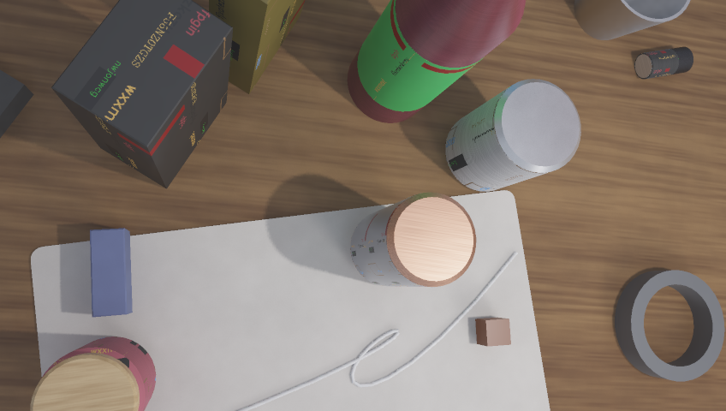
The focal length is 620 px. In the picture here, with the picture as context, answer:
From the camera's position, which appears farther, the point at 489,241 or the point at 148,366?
the point at 489,241

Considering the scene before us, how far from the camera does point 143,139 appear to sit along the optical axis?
0.351m

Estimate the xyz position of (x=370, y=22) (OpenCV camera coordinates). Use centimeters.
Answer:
(0.7, -16.8, 56.8)

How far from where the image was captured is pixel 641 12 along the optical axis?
24.16 inches

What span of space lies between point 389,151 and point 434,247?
0.510ft

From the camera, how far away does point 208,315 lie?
19.72 inches

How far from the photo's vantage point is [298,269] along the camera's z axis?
1.715 feet

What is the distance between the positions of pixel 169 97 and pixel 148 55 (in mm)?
27

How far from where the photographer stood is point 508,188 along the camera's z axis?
0.581 metres

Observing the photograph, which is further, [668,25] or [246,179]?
[668,25]

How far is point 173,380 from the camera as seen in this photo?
489 mm

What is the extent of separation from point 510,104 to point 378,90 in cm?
10.4

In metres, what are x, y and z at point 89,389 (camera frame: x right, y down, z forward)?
(-0.166, 0.111, 0.375)

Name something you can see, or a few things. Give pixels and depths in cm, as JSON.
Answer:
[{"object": "can", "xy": [514, 136], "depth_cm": 46.6}, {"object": "battery", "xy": [663, 62], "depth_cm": 61.0}, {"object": "block", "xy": [493, 331], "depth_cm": 53.4}]

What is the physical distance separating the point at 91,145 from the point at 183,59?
0.593 ft

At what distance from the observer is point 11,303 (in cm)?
47.0

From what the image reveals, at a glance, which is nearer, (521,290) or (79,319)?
(79,319)

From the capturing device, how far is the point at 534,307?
57.3cm
